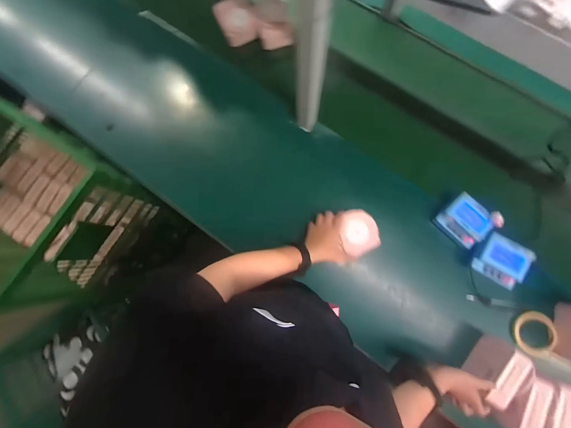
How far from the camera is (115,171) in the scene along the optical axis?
2.437 ft

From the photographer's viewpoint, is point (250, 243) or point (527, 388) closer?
point (527, 388)

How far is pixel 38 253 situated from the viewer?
0.655m

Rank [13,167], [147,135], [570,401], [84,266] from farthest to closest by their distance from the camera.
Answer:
[13,167] > [84,266] > [147,135] > [570,401]

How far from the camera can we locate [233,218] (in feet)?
3.224

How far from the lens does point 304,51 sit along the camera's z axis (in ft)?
1.477

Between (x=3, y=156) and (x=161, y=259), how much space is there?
2.745ft

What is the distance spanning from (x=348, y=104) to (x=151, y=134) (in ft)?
2.129

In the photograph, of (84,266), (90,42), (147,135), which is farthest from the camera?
(90,42)

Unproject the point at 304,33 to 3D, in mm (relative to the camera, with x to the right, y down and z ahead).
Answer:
(32, -301, 414)

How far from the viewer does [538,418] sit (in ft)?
1.638

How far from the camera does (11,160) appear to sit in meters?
1.024

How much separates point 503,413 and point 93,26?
1.954 meters

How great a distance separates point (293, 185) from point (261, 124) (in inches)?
9.93

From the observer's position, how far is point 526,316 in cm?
61.3

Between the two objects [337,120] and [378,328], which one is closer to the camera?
[378,328]

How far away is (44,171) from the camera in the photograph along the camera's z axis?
3.319 feet

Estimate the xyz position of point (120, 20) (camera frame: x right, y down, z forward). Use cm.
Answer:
(-78.0, -91.9, 118.0)

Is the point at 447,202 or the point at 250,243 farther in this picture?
the point at 250,243

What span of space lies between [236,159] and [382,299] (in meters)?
0.684

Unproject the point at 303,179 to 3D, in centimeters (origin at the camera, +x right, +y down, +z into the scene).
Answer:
(6.9, -12.9, 94.1)

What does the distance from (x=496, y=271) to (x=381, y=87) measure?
0.585 m

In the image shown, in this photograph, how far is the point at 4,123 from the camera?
1.005 meters
